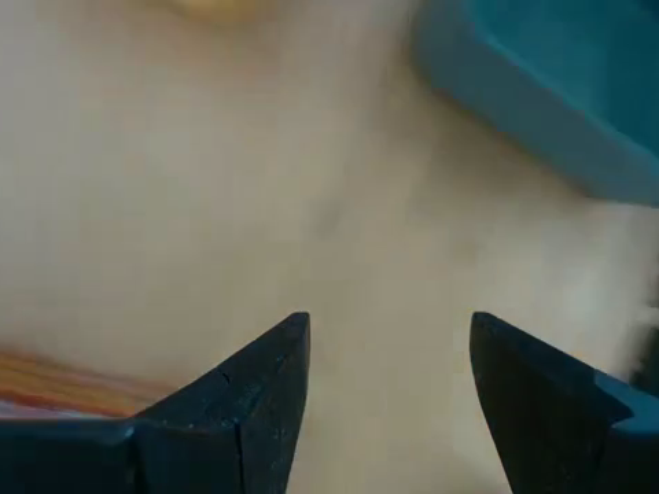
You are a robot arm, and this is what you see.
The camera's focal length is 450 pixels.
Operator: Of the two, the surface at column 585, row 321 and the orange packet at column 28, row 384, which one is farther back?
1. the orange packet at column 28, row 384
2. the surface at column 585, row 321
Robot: 2
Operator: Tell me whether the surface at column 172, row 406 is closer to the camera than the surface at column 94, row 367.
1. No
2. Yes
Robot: 2
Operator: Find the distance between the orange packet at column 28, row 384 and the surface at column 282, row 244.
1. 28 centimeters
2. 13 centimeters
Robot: 2
